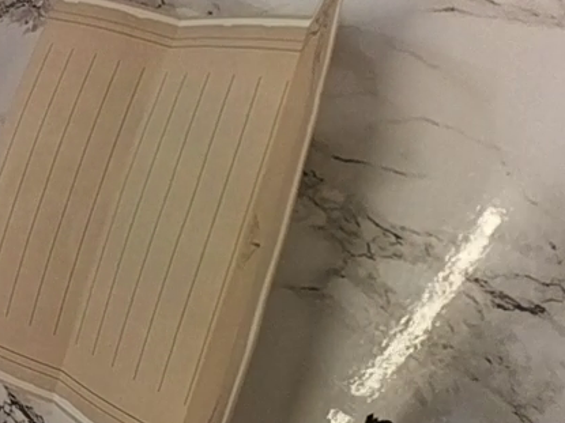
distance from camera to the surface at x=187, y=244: 0.173 metres
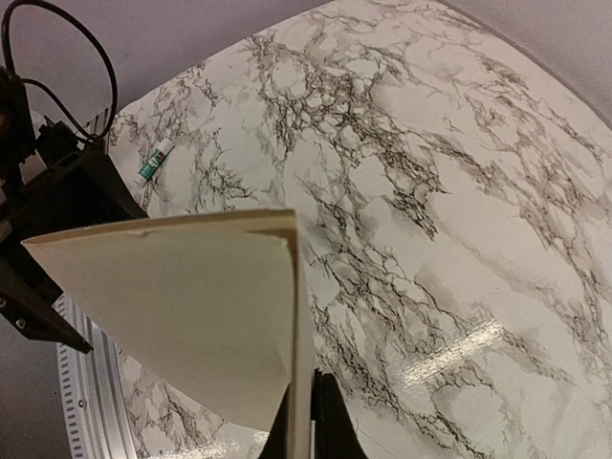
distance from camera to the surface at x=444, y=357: 0.252 metres
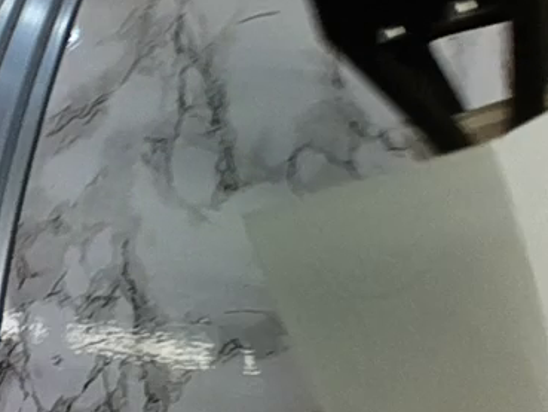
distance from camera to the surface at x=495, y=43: 0.334 metres
